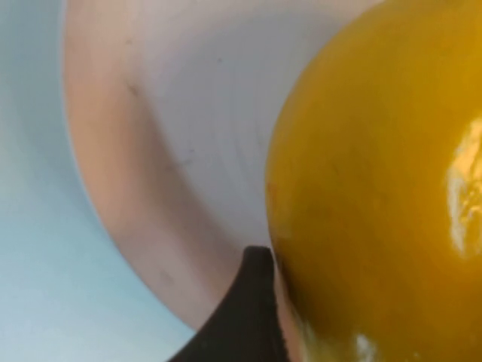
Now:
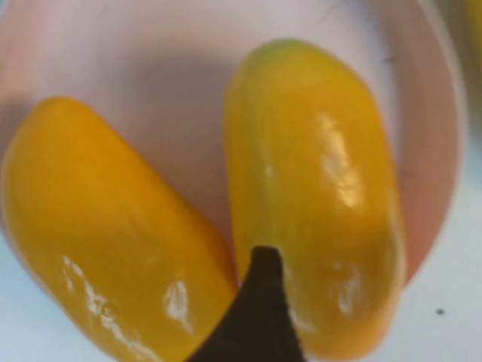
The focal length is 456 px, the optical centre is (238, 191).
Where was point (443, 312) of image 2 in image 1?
out of view
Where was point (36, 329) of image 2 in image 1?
[120, 332]
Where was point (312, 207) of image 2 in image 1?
out of view
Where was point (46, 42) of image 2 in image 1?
out of view
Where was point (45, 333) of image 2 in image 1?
[132, 338]
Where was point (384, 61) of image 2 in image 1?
out of view
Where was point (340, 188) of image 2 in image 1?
out of view
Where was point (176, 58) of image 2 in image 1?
out of view
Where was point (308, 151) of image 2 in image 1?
out of view
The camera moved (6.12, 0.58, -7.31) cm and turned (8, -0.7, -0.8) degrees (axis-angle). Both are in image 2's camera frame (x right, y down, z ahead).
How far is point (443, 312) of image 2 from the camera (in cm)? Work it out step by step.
Match in image 1: out of view, so can't triangulate
Estimated depth ≈ 21.9 cm
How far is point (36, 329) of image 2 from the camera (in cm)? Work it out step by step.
Match in image 1: (120, 332)
Lens distortion: small
With the camera's turn undone = (120, 332) rotated by (-8, 0.7, 0.8) degrees = (117, 403)
Parallax in x = 117 - 36 = 81 px
Pixels from centre = 117 - 238 = -121 px
Depth = (focal length · move right - pixels from centre · move ahead) / parallax = (456 · 6.12 - (-121) · (-7.31)) / 81 = (2790.72 - 884.51) / 81 = 1906.21 / 81 = 23.5 cm
